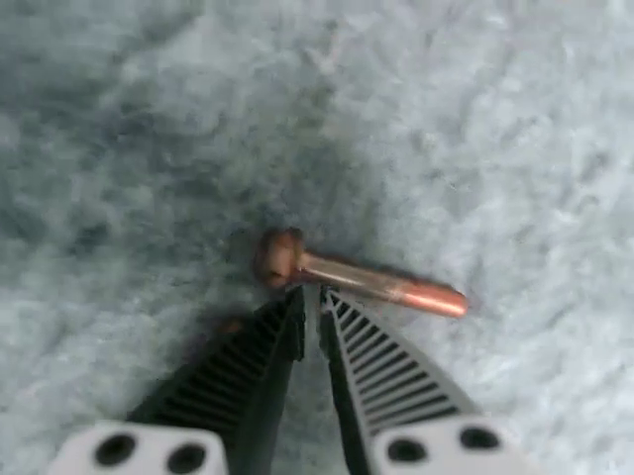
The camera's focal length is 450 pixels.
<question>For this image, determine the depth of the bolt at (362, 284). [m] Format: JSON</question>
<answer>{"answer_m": 0.144}</answer>
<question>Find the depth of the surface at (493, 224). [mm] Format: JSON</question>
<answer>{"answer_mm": 165}</answer>
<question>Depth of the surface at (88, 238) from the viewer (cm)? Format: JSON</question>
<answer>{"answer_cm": 12.9}</answer>
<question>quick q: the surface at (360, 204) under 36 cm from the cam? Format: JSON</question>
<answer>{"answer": true}</answer>
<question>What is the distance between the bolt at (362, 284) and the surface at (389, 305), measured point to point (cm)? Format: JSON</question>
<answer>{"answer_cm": 1.9}</answer>
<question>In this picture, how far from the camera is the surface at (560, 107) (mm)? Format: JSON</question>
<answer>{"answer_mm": 166}</answer>
